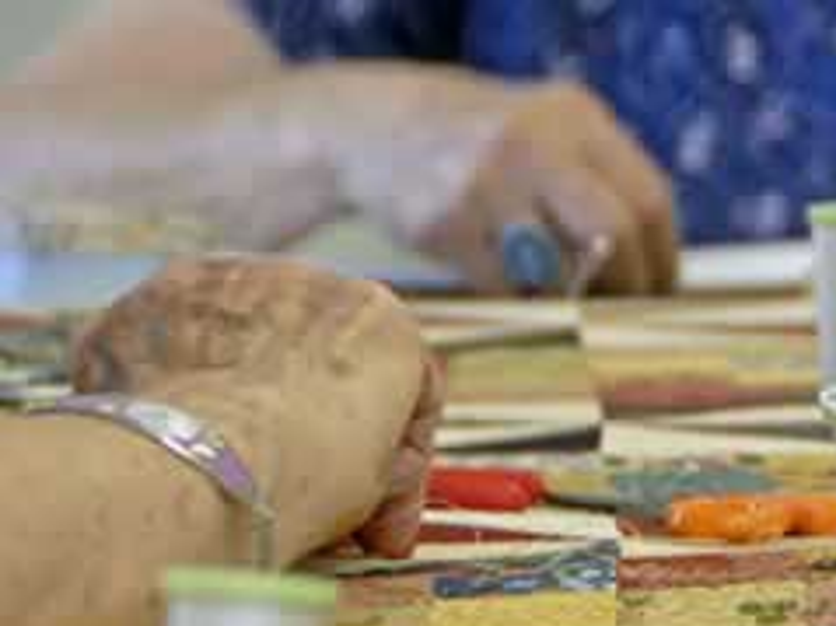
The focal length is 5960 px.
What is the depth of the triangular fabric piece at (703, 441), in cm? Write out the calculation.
Endpoints: (599, 441), (834, 442)
Physical size ≈ 6.4 cm
Size in the image = √((834 - 599)² + (442 - 441)²) = 235 px
Distance = focal length × physical size / size in the image = 5960 × 6.4 / 235 = 162.3 cm
